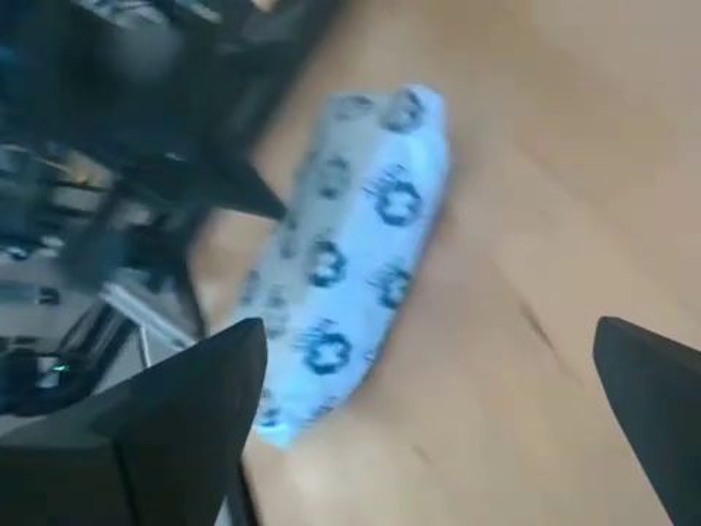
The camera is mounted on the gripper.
**How far ahead of the fingertips, along the approach axis, is the packet? No need to be exact.**
Approx. 132 millimeters.

**Which way should the end effector shift to line up with the packet, left or right?**
Left.

